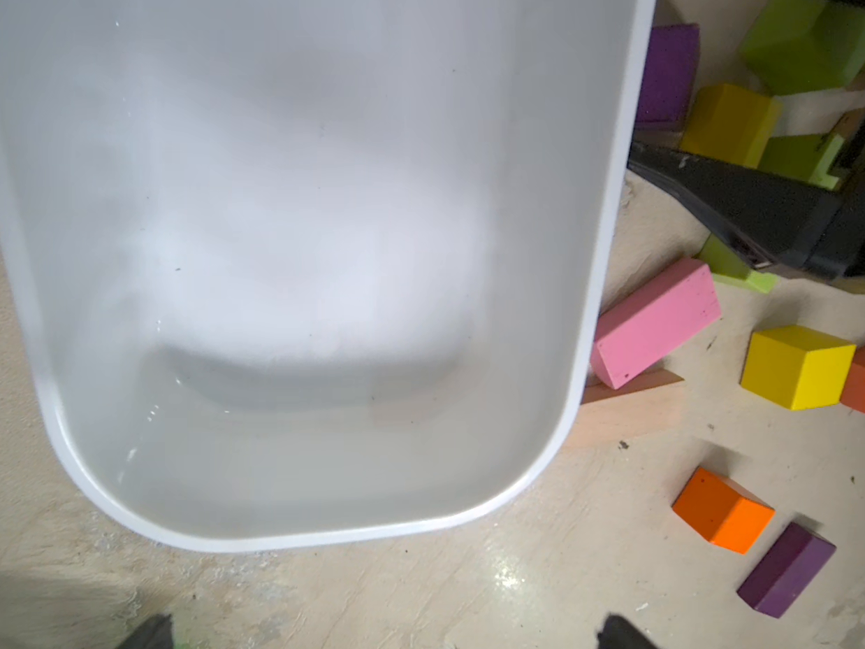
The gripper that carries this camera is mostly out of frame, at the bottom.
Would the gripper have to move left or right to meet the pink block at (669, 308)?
right
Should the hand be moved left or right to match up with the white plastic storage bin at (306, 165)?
left
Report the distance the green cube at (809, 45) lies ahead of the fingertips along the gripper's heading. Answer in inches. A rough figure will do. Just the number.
6
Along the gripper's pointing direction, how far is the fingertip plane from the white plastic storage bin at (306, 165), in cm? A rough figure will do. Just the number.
13
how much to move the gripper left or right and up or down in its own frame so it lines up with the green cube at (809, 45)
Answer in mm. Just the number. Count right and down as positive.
[156, -110]
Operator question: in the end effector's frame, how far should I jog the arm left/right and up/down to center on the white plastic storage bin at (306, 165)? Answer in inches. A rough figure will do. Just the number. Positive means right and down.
[-1, -3]
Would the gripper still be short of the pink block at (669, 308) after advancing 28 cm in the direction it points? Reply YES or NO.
NO
